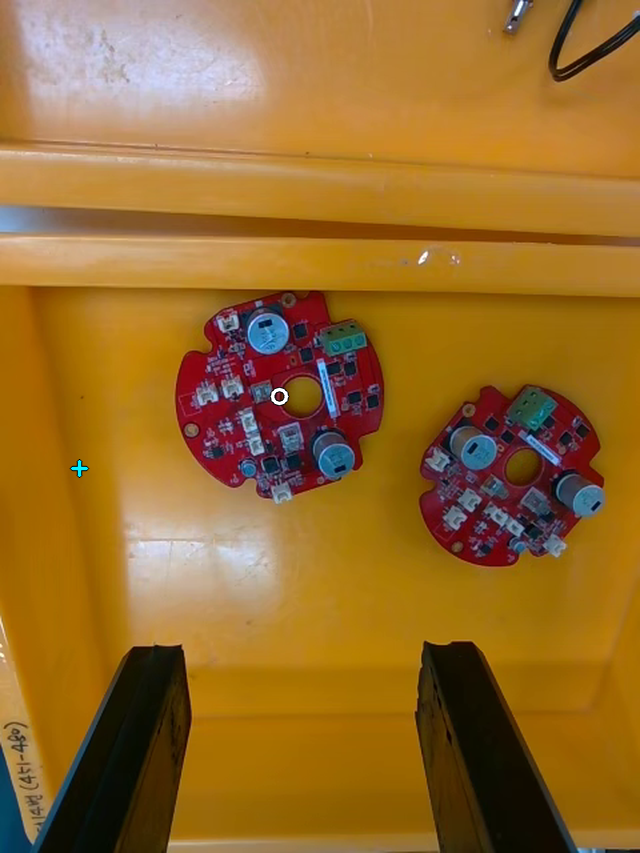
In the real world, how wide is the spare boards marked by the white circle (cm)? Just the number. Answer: 9.0
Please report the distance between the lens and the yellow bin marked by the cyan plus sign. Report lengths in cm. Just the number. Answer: 24.9
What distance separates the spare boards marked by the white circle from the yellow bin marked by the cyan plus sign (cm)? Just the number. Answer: 10.4
